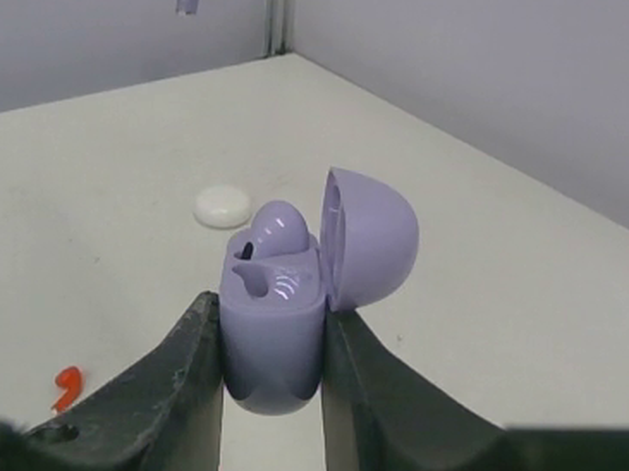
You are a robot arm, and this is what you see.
The point at (x=136, y=184) appears at a camera distance of 23.7 inches.
Between the point at (x=33, y=303) and the point at (x=210, y=396), the one that comes first in depth is the point at (x=210, y=396).
From the lens, the point at (x=543, y=394) is about 17.6 inches away.
From the viewpoint of this photo, the point at (x=227, y=45) is 37.0 inches away.
The distance of the point at (x=136, y=184) from the point at (x=141, y=320) is about 7.2 inches.
The point at (x=141, y=320) lies at roughly 18.1 inches from the camera.
